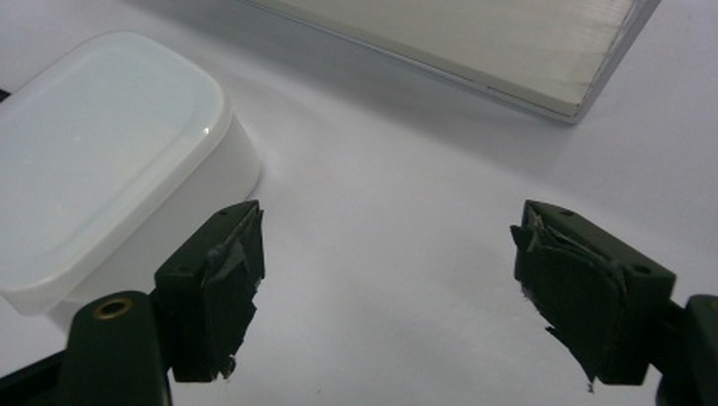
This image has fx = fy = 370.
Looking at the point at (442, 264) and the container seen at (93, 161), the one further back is the point at (442, 264).
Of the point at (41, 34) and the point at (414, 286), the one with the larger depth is the point at (41, 34).
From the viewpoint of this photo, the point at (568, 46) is two hundred eighteen millimetres away.
